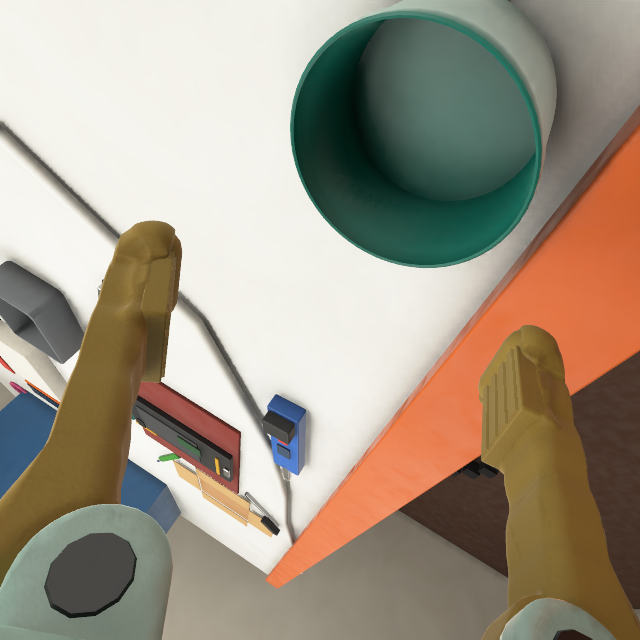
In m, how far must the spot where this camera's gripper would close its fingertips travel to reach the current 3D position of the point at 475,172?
0.097

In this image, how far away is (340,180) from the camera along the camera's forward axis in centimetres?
18.7

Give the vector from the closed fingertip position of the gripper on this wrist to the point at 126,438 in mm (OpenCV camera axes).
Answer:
(-41, 23, -61)

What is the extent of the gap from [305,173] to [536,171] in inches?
3.36

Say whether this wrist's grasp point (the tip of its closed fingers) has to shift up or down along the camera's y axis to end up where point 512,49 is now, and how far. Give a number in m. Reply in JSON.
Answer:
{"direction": "up", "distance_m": 0.073}

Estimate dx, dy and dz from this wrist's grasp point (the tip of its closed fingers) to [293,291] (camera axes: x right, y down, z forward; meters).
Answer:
(-0.026, -0.018, 0.174)

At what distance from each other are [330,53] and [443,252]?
8.2 cm

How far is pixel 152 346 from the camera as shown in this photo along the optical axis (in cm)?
9.8

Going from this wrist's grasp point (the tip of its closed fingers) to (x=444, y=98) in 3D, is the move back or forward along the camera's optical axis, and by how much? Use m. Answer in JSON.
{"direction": "forward", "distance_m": 0.033}

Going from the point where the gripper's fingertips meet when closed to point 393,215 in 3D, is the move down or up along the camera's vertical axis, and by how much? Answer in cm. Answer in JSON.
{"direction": "up", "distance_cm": 4.5}

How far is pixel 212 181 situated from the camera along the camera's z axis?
0.271 meters

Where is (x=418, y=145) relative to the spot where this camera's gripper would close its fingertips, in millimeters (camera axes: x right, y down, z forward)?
(36, -74, 51)

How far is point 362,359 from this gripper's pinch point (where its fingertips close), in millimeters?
195

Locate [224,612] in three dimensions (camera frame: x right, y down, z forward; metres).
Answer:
(-0.520, 1.594, 2.330)

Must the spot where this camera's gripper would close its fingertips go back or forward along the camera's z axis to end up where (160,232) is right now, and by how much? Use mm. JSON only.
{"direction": "back", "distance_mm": 22}

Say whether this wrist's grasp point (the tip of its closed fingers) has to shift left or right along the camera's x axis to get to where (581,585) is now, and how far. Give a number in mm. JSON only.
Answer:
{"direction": "right", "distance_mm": 35}

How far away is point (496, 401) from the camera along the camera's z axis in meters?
0.121

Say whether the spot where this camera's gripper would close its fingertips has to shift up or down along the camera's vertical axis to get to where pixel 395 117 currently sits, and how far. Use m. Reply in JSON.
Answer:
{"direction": "up", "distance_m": 0.084}

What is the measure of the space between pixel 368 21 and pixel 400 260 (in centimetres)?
8.5

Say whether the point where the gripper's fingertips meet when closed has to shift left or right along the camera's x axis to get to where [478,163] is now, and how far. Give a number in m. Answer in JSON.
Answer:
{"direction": "right", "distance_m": 0.059}
